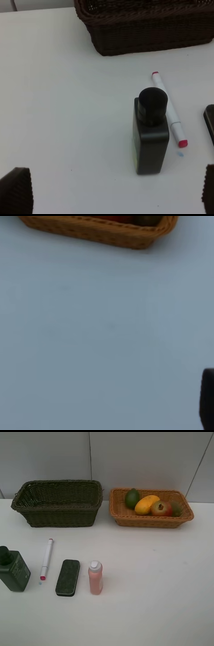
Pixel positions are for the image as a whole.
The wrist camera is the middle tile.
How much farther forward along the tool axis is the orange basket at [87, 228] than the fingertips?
42.4cm
